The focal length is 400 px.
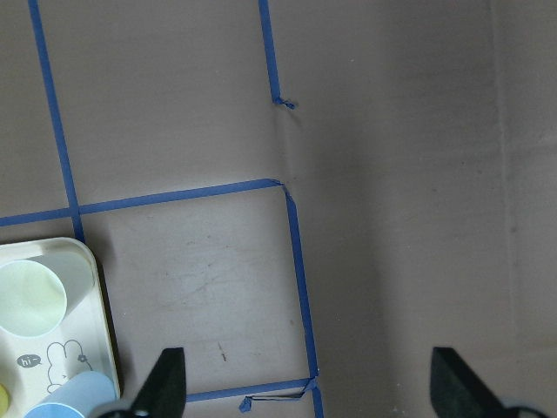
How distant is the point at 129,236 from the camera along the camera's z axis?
1.489 ft

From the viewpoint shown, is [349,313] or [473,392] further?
[349,313]

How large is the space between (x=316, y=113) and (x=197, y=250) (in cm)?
20.1

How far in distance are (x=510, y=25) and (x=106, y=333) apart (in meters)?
0.557

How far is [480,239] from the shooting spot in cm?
45.5

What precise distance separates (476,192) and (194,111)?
322 millimetres

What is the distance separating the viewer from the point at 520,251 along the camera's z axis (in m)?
0.457

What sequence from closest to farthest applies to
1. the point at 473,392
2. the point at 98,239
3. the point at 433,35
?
the point at 473,392 → the point at 433,35 → the point at 98,239

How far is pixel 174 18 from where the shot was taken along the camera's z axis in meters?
0.423

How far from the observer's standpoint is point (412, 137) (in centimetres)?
44.0

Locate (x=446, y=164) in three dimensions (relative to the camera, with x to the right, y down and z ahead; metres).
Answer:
(0.182, -0.051, 0.444)

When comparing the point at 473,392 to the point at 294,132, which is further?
the point at 294,132

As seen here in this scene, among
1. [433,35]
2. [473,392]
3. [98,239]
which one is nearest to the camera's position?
[473,392]

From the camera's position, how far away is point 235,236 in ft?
1.488

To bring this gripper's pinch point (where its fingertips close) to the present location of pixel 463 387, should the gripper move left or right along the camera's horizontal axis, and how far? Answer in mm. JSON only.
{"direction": "right", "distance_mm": 42}

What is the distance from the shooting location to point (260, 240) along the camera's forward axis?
454 mm

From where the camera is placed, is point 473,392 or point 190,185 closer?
point 473,392

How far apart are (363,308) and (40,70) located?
0.440m

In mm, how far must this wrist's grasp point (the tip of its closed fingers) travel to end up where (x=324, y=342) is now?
326

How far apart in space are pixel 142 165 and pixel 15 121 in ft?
0.471

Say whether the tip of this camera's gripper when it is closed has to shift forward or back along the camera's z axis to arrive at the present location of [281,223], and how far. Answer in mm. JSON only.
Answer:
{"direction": "forward", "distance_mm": 291}

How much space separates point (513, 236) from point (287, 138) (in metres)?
0.278

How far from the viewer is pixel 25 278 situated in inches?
18.02

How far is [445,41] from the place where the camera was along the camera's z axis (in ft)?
1.401

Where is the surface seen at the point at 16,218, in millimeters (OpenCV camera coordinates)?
(-295, 8, 451)

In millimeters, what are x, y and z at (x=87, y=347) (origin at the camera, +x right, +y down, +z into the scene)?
(-225, 159, 470)

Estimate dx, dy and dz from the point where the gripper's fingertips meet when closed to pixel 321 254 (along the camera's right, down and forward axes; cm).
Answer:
(3.4, -0.8, 29.6)
